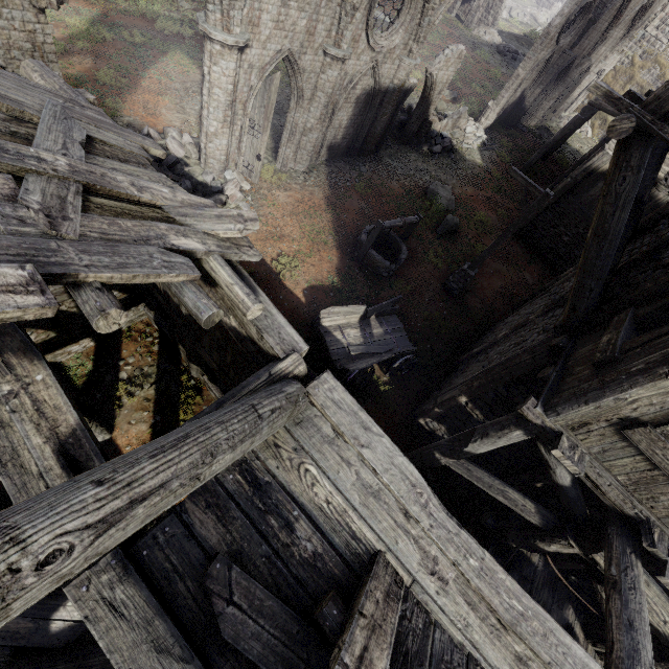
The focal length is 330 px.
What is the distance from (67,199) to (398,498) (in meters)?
4.21

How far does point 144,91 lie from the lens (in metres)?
13.8

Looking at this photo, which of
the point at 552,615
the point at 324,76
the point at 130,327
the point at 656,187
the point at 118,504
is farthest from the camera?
the point at 656,187

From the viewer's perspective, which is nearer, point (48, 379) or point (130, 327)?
point (48, 379)

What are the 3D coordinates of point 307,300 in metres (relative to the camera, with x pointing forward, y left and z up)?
(11.35, 0.90, 1.15)

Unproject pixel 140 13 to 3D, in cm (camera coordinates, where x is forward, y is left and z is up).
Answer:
(1672, 969, 1607)

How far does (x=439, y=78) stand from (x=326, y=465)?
1869 centimetres

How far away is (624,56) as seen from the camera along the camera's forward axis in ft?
88.7

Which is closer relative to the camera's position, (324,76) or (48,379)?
(48,379)

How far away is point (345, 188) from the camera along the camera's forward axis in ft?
48.9

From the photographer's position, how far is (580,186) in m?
15.1

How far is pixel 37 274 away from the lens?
2.02m

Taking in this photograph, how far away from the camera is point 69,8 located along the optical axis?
15227 mm

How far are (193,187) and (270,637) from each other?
40.7ft

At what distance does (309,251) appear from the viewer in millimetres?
12391

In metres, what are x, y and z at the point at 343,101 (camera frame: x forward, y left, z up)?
(13.40, -0.36, 9.32)

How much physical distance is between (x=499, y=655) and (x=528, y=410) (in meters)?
3.00

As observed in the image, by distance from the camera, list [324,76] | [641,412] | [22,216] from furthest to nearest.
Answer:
[324,76] → [641,412] → [22,216]

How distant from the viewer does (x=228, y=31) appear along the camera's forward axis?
8688mm

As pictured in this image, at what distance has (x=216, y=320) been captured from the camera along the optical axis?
319 cm

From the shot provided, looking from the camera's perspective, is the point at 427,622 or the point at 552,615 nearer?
the point at 427,622

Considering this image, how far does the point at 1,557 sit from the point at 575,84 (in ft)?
119

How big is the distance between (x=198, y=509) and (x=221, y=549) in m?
0.39
